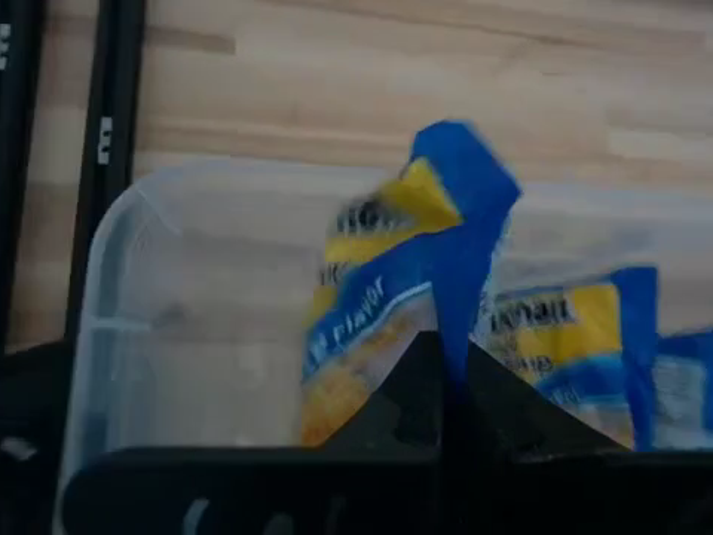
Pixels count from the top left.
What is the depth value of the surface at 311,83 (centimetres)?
32.7 centimetres
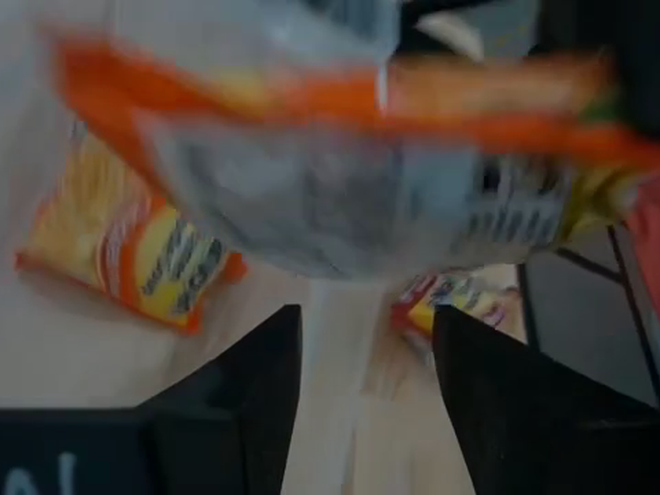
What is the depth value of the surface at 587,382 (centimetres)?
6.7 centimetres
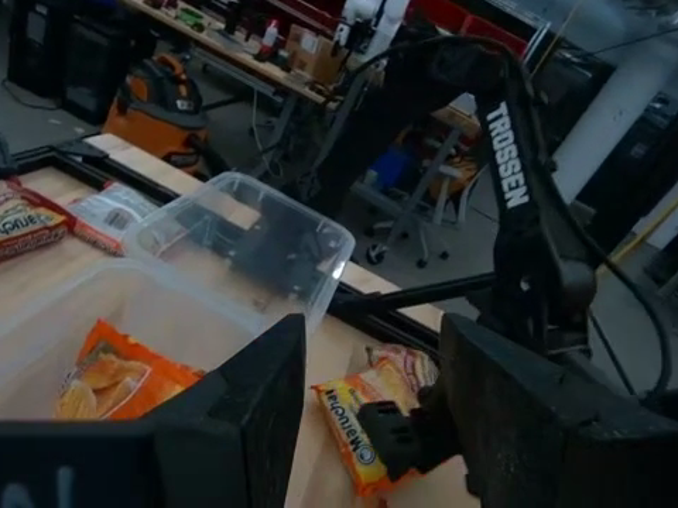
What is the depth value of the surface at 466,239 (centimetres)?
408.0 centimetres
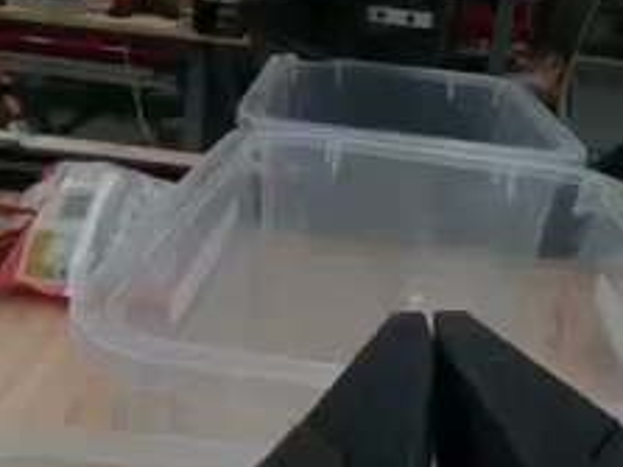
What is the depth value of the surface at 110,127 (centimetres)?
381.0 centimetres
